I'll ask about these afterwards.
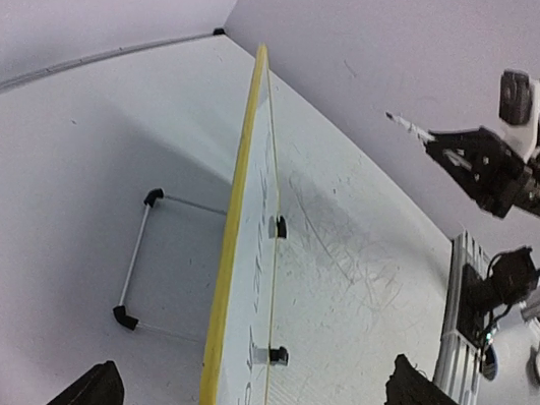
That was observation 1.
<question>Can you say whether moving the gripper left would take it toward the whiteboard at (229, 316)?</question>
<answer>yes</answer>
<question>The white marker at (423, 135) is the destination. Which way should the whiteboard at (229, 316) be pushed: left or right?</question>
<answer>right</answer>
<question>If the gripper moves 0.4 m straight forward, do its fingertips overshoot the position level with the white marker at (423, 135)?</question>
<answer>yes</answer>
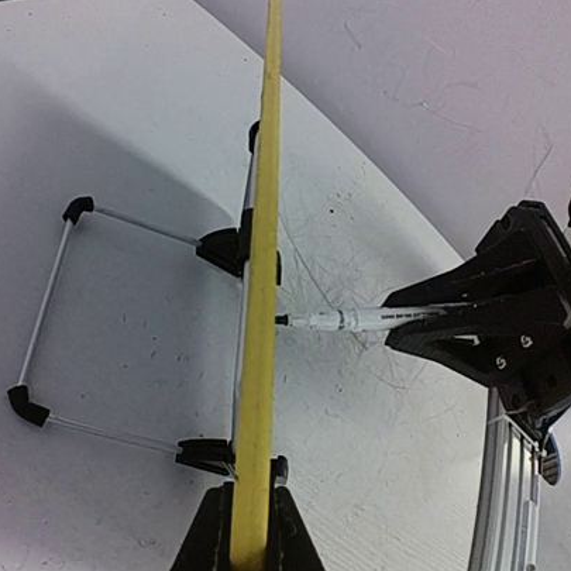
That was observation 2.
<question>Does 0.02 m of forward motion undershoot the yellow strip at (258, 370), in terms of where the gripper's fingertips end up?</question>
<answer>no</answer>
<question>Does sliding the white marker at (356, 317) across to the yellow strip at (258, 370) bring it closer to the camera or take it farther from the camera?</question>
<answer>closer</answer>
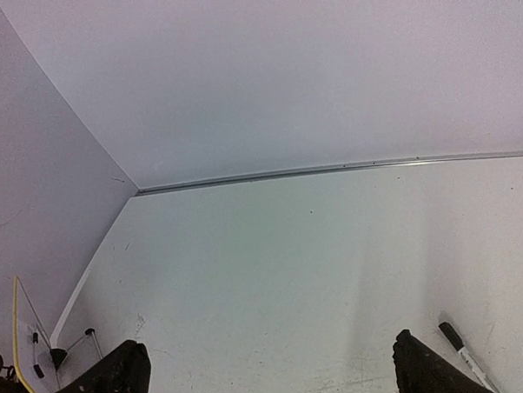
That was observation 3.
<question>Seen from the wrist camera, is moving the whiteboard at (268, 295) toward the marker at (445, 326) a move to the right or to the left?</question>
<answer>right</answer>
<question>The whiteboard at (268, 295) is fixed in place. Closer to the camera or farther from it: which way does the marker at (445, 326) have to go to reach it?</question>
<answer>farther</answer>
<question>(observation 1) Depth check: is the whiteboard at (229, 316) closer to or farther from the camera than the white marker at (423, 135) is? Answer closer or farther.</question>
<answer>closer</answer>
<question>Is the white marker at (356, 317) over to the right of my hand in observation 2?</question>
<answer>yes</answer>
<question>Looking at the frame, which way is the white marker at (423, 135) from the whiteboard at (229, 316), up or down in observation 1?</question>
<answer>up</answer>
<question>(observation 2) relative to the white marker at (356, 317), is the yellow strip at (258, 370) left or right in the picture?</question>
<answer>left</answer>
